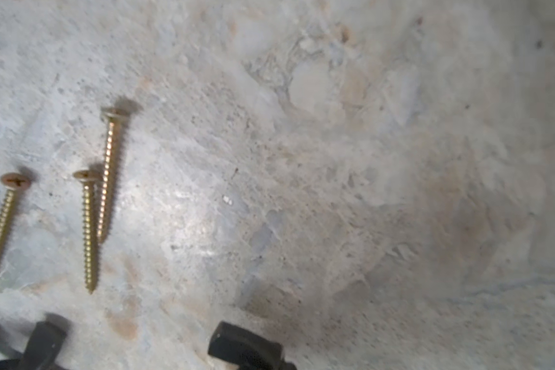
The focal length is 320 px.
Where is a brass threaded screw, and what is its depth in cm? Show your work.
Pixel: (88, 177)
Edges: (85, 170), (97, 277)
Size in the image = sqrt((97 - 85)^2 + (277 - 170)^2) = 108 px
Physical size ≈ 3.4 cm
Distance from the camera = focal length * physical size / size in the image = 320 * 3.4 / 108 = 10.1 cm
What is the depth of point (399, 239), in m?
0.094
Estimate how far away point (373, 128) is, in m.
0.086
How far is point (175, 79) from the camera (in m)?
0.087
